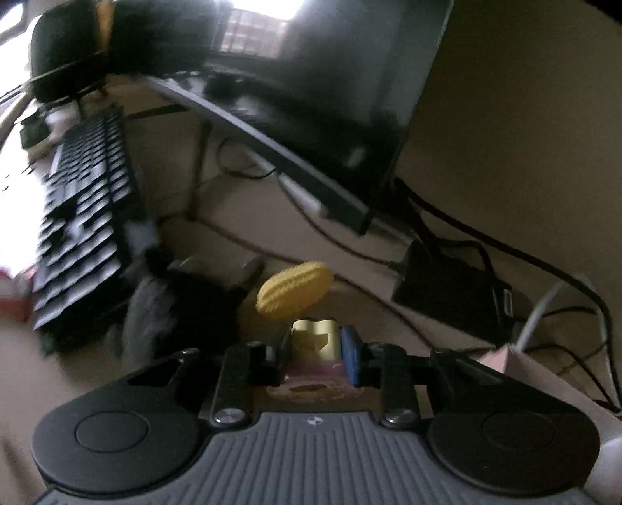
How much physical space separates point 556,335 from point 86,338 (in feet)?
1.341

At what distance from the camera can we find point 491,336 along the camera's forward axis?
207mm

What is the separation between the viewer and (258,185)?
30.2 centimetres

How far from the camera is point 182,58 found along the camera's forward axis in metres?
0.232

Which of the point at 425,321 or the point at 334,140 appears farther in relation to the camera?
the point at 425,321

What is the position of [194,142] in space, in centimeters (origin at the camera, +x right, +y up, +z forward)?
(-16.2, 16.2, 33.5)

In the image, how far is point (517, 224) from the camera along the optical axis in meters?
0.207

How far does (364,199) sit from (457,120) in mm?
146

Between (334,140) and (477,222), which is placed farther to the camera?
(477,222)

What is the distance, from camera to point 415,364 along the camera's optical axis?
8.7cm

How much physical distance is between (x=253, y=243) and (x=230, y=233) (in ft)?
0.079

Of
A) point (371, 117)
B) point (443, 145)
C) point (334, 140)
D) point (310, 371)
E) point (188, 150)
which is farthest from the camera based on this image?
point (188, 150)

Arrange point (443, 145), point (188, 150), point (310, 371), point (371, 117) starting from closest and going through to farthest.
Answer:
1. point (310, 371)
2. point (371, 117)
3. point (443, 145)
4. point (188, 150)

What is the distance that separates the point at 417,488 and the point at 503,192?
244 mm

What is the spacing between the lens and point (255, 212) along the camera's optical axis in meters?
0.273

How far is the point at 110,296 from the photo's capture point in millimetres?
157

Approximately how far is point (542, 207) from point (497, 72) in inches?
4.58

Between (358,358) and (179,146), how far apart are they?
354 mm

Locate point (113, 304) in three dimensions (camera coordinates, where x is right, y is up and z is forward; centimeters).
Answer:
(-13.7, -2.7, 15.9)

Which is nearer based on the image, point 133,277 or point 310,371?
point 310,371

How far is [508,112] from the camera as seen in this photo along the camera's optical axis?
17.1 centimetres

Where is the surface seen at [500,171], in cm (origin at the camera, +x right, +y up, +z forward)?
(15.5, 7.9, 20.1)

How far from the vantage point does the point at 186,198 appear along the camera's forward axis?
27.1cm
